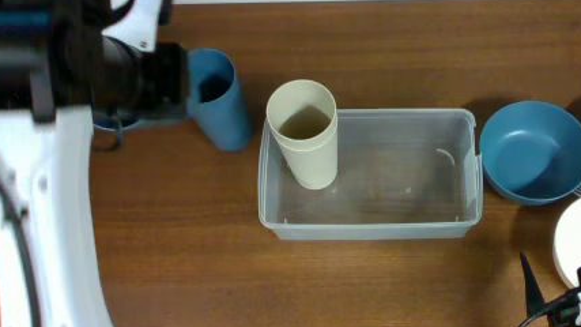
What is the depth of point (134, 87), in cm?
50.6
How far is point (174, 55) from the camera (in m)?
0.543
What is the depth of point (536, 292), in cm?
72.0
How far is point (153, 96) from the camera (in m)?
0.544
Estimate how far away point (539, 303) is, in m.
0.710
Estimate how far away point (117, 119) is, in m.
0.547
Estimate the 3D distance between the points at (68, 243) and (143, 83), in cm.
17.4
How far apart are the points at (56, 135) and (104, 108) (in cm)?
13.1
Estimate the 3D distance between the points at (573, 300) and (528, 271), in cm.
6.3
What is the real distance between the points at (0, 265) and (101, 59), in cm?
14.9
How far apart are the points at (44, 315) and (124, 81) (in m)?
0.189
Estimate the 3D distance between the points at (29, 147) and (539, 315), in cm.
56.2
